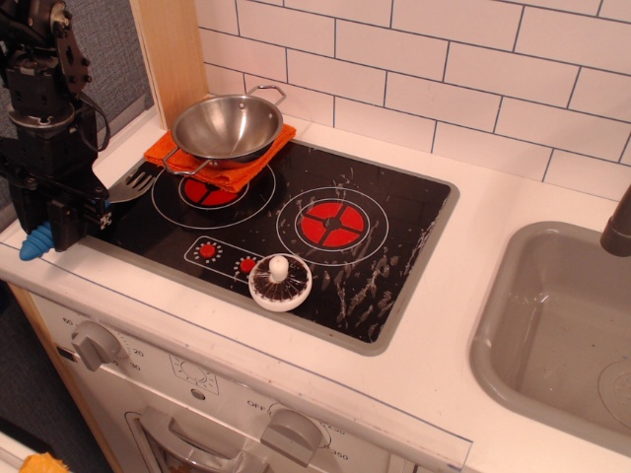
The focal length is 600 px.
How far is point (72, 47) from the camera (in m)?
0.37
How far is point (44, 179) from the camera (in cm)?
41.4
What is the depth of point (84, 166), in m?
0.43
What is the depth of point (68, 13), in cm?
35.9
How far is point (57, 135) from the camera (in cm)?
39.9
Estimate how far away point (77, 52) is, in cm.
38.4
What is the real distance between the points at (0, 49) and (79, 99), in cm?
5.9
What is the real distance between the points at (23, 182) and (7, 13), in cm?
15.3
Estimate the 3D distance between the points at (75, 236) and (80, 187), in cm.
5.9
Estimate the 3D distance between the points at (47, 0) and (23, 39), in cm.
2.6
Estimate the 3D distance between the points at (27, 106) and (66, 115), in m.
0.02
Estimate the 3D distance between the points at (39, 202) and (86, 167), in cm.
5.6
